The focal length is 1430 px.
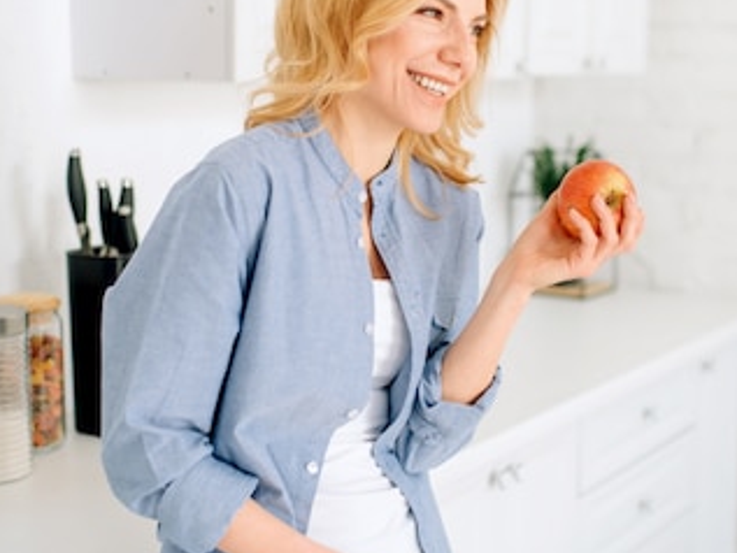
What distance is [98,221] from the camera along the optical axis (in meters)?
2.11

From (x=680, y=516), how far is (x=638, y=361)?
0.49 m

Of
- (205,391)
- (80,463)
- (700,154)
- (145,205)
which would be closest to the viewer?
(205,391)

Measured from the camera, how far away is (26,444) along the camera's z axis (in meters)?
1.82

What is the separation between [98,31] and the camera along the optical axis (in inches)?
80.3

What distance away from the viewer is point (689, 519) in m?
2.87

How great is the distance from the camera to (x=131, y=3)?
1.99 metres

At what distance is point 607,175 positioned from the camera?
1.54 metres

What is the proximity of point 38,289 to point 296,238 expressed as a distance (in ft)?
2.76

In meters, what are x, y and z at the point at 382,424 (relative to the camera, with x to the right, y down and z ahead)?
(0.01, 0.16, 1.51)

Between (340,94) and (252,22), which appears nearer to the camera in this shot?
(340,94)

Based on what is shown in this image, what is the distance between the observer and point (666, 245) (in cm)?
316

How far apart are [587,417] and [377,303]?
3.19 feet

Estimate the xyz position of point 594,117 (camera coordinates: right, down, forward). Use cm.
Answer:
(51, -36, 320)

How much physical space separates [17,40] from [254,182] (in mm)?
821

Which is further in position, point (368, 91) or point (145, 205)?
point (145, 205)

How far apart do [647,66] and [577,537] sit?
118 cm

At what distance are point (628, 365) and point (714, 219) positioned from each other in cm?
76

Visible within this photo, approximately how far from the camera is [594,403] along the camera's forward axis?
2.29 m

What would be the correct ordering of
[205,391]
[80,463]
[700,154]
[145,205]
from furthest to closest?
[700,154] → [145,205] → [80,463] → [205,391]

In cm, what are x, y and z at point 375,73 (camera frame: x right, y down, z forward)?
(1, -20, 139)

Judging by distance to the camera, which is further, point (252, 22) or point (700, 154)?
point (700, 154)

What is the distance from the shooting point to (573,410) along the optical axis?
87.5 inches
